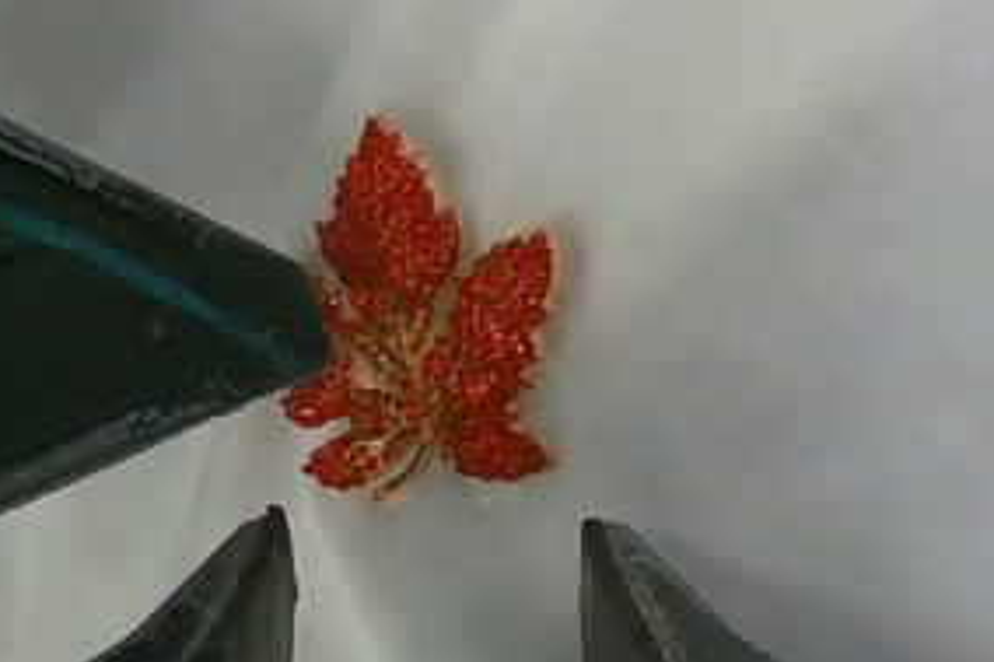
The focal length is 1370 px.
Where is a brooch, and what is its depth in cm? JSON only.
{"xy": [421, 362], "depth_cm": 16.8}
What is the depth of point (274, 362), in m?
0.155
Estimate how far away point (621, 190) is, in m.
0.155
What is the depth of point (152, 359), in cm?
14.8
